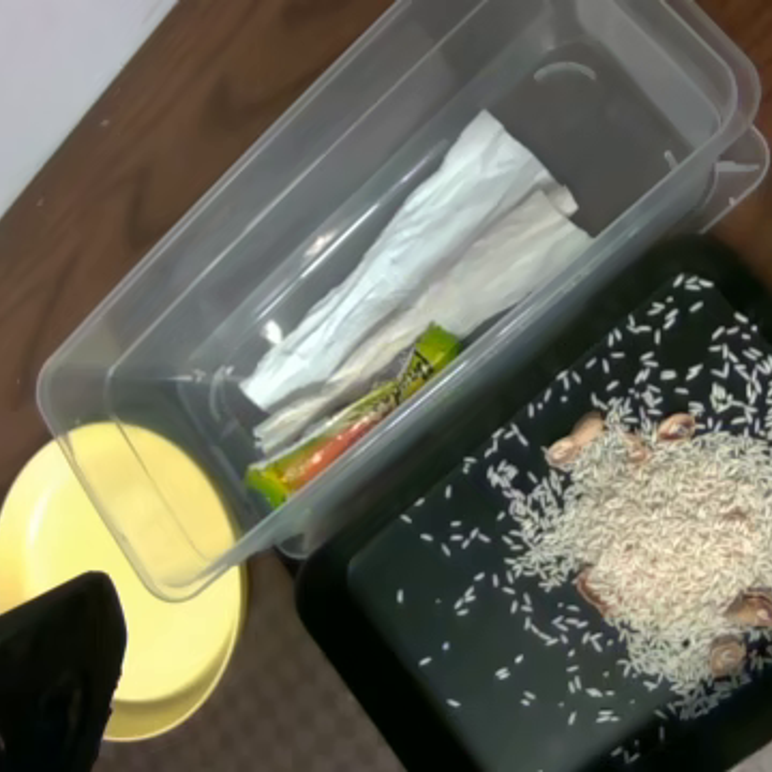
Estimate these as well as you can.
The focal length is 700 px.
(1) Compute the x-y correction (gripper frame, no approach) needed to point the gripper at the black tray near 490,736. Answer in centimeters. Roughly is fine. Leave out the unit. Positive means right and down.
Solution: 2, 24
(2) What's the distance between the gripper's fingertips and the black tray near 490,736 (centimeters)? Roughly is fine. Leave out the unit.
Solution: 30
